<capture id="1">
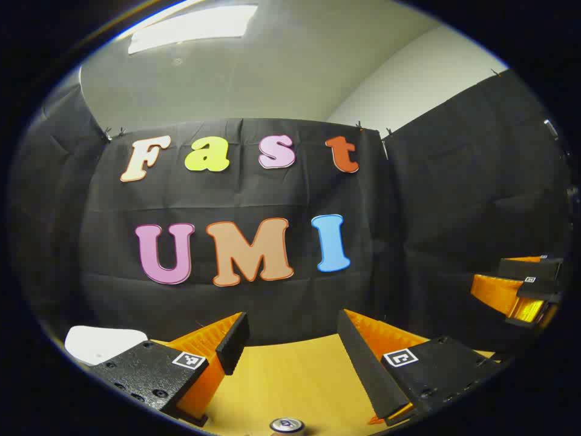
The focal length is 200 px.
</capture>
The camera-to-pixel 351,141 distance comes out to 96.2 cm.
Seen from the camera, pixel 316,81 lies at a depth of 150.0 cm.
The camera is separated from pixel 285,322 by 70.4 cm.
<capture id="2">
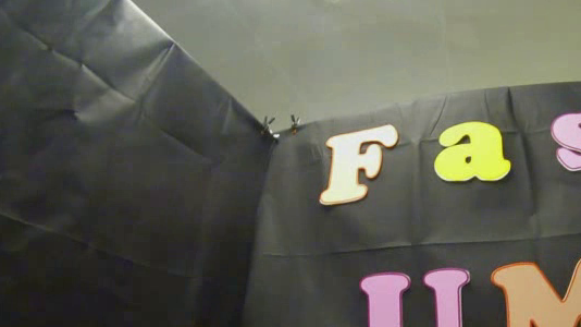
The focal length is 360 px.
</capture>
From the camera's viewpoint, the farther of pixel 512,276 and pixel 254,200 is pixel 254,200.
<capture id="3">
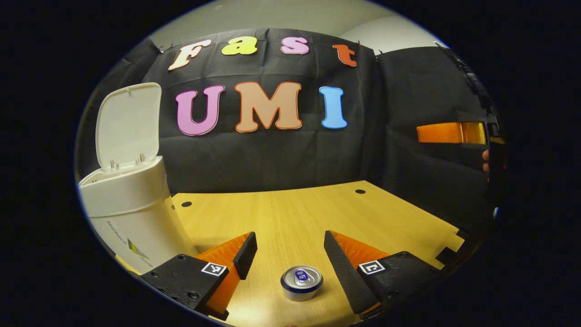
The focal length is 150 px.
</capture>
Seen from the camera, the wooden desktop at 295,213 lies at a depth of 47.9 cm.
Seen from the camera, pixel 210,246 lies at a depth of 28.6 cm.
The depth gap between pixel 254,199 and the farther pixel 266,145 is 11.6 cm.
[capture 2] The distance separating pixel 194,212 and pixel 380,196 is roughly 54.9 cm.
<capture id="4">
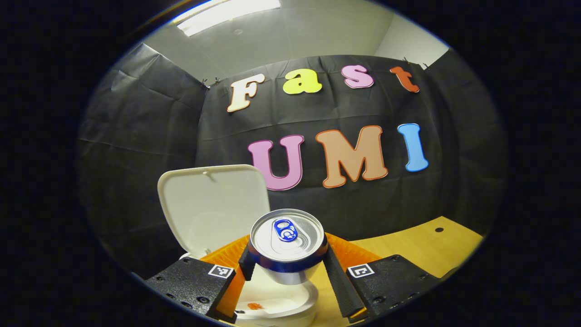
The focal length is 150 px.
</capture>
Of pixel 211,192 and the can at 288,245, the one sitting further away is pixel 211,192.
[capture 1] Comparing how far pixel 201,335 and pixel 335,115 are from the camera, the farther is pixel 335,115.
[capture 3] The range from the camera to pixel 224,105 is 62.6 cm.
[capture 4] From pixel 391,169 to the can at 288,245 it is 68.3 cm.
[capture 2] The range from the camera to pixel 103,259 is 62.6 cm.
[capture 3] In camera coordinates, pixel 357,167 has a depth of 78.8 cm.
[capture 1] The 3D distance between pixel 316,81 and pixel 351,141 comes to 124.7 cm.
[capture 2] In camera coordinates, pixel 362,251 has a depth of 94.0 cm.
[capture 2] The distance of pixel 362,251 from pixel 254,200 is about 46.0 cm.
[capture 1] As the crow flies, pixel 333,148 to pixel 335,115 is 135.8 cm.
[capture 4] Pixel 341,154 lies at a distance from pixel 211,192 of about 59.2 cm.
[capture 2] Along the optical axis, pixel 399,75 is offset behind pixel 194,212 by 137.9 cm.
